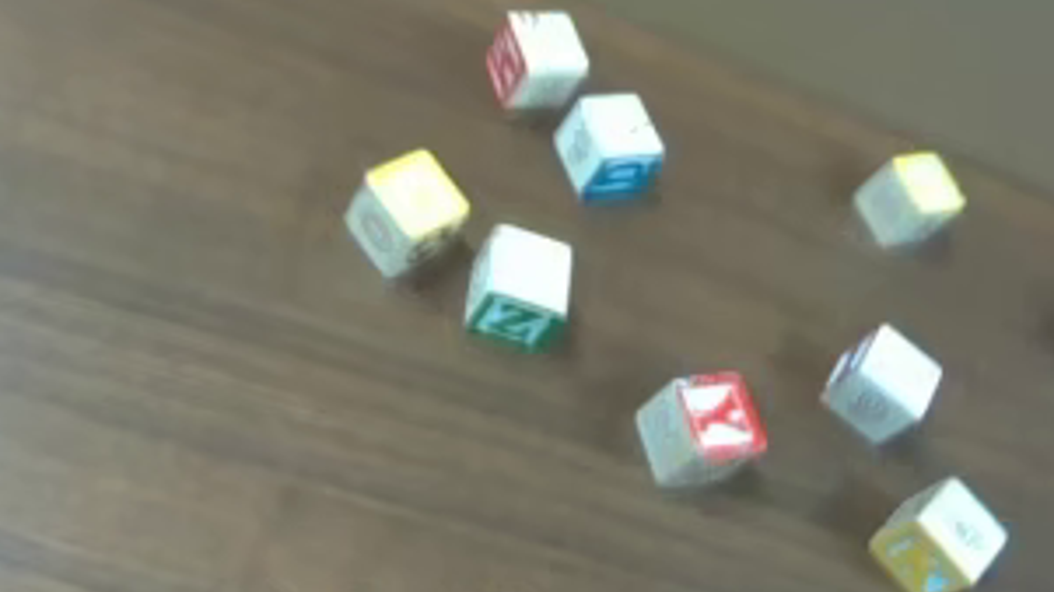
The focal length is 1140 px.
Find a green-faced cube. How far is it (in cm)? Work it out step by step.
Location: (519, 278)
Endpoints: (505, 343), (537, 235)
Size in the image = √((537 - 505)² + (343 - 235)²) = 113 px
Real size ≈ 4.2 cm
Distance from the camera = focal length × real size / size in the image = 1140 × 4.2 / 113 = 42.4 cm
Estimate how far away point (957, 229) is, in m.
0.55
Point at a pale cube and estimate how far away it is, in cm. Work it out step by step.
Location: (908, 201)
Endpoints: (866, 225), (950, 174)
Size in the image = √((950 - 866)² + (225 - 174)²) = 98 px
Real size ≈ 4.3 cm
Distance from the camera = focal length × real size / size in the image = 1140 × 4.3 / 98 = 50.0 cm
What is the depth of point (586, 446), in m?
0.42
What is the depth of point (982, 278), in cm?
53.9
